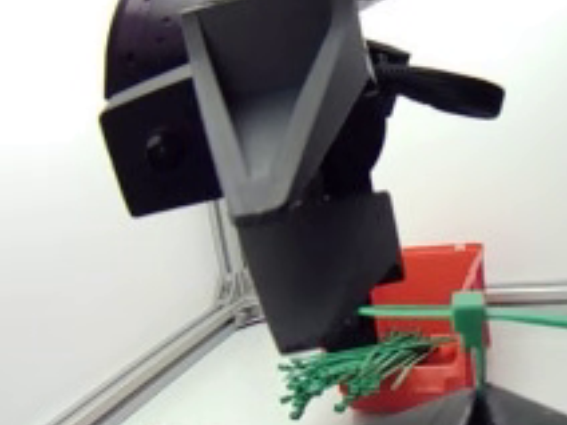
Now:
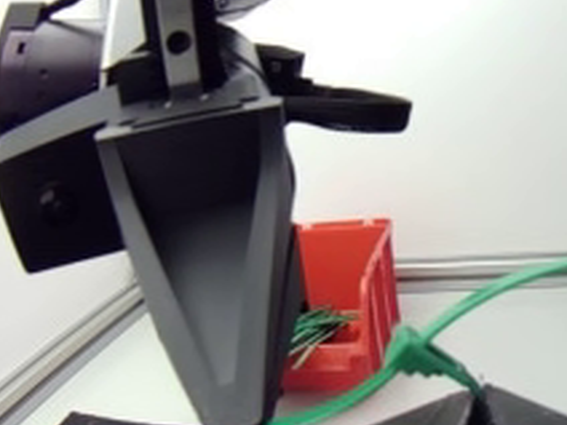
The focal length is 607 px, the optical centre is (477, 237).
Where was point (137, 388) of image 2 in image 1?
[227, 407]
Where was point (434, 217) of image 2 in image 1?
[523, 242]
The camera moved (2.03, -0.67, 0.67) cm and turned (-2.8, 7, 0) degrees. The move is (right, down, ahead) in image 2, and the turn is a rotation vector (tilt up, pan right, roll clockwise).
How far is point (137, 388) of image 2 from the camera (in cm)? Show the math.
In image 1: (227, 407)
Lens distortion: too large to triangulate
Depth ≈ 60.1 cm
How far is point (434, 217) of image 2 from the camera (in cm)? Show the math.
In image 1: (523, 242)
Lens distortion: small
With the camera's turn undone = (523, 242) rotated by (2.8, -7, 0) degrees = (449, 212)
Shift in x = 449 − 434 = 15 px
Pixels from centre = 449 − 477 = -28 px
Depth = (focal length × move right − pixels from centre × move ahead) / shift = (607 × 2.03 − (-28) × 0.67) / 15 = (1232.21 − (-18.76)) / 15 = 1250.97 / 15 = 83.4 cm
